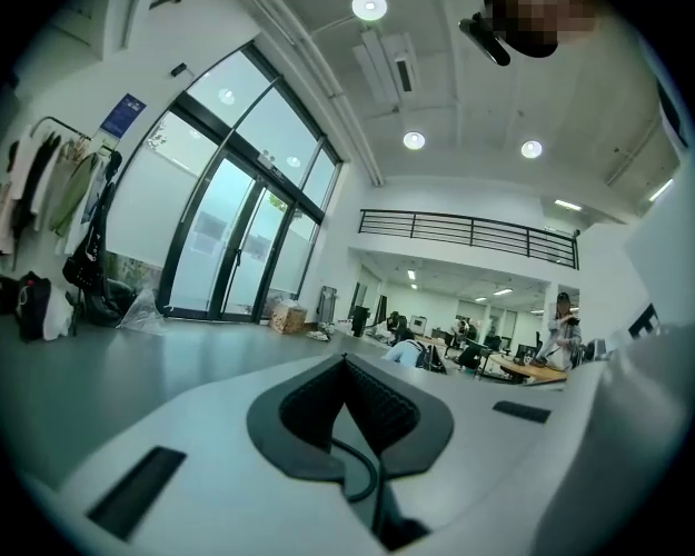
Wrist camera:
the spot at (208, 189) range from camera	174 centimeters
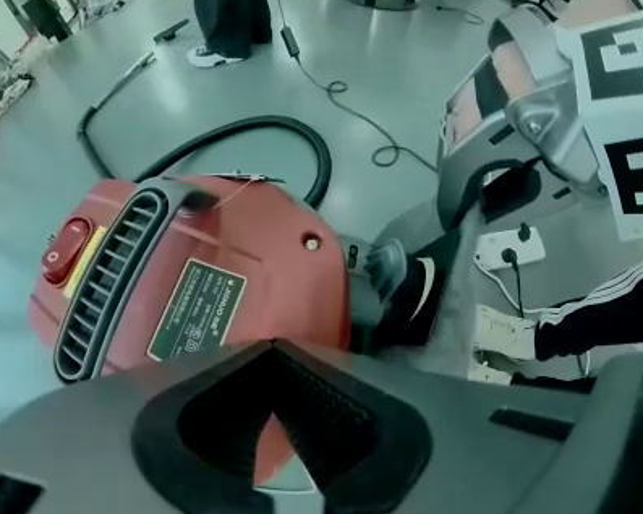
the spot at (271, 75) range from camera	81 centimeters
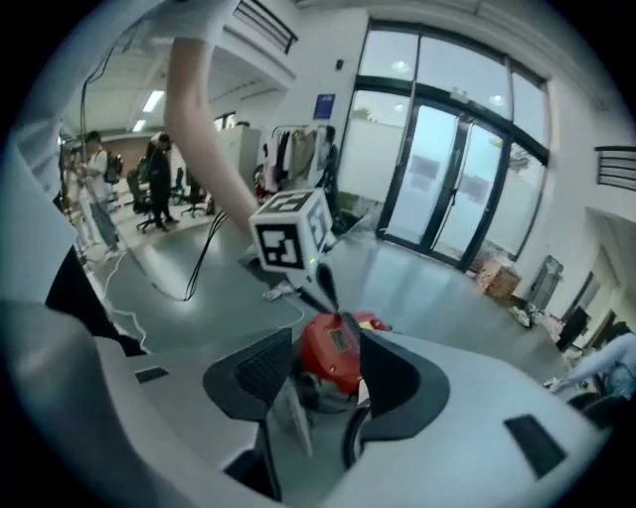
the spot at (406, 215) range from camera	221 centimeters
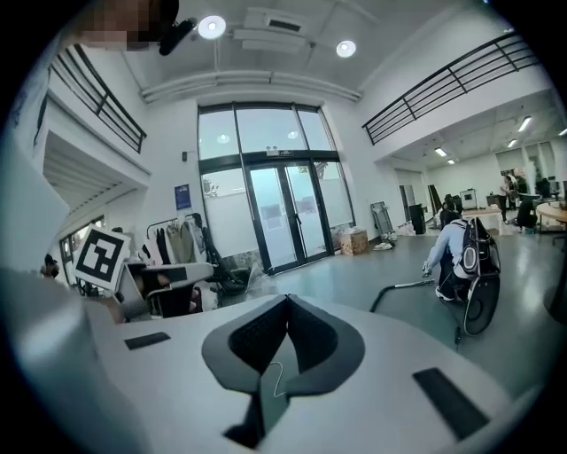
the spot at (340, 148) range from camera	331 centimeters
